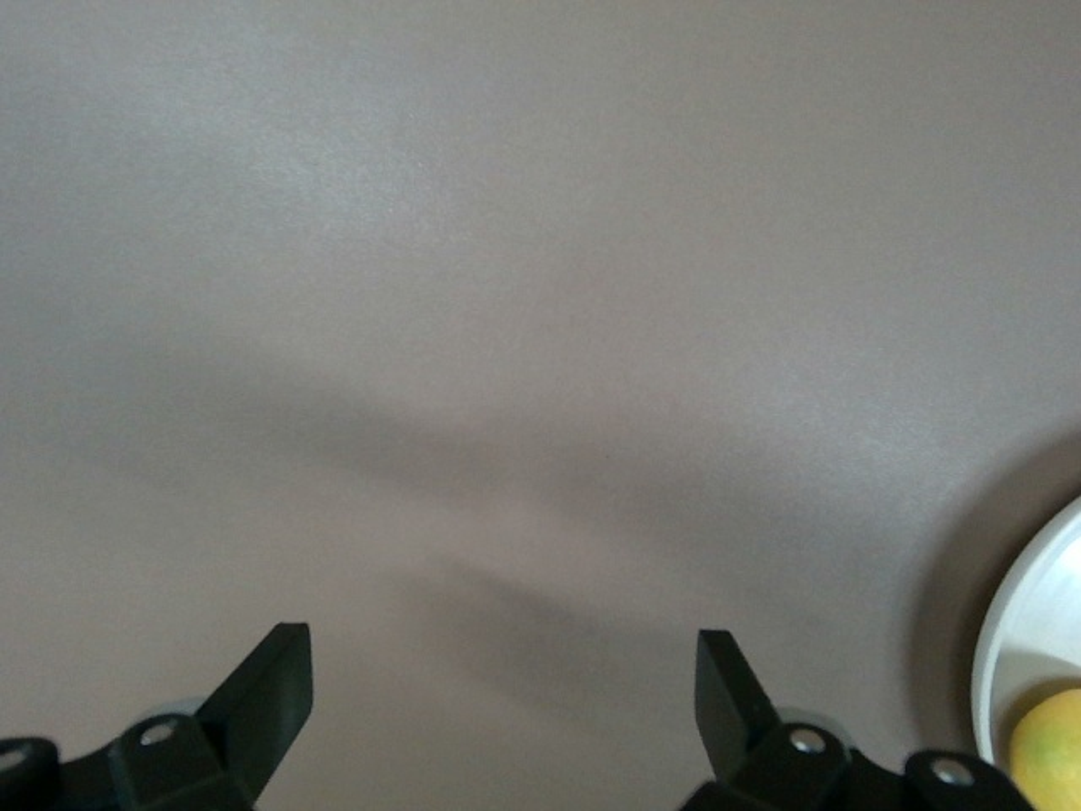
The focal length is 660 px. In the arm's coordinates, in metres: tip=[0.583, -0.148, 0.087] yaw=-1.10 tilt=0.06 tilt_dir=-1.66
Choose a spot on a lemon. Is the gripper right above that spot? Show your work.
Lemon: pixel (1044, 744)
Going straight down, the gripper lands at: (507, 543)
Offset right in the picture: about 0.198 m
Offset up in the picture: about -0.075 m
Picture right, in the arm's axes = (cos(yaw), sin(yaw)) = (cos(-1.10), sin(-1.10)) = (0.454, -0.891)
Picture up, in the arm's axes = (-sin(yaw), cos(yaw)) = (0.891, 0.454)
Move = offset right * picture right + offset up * picture up = 0.198 * (0.454, -0.891) + (-0.075) * (0.891, 0.454) = (0.023, -0.210) m
Target = tip + move = (0.583, -0.148) + (0.023, -0.210) = (0.606, -0.358) m
Distance to move = sqrt(0.023^2 + (-0.210)^2) = 0.211 m
Lined up (within 0.02 m)? 0.211 >= 0.02, so no
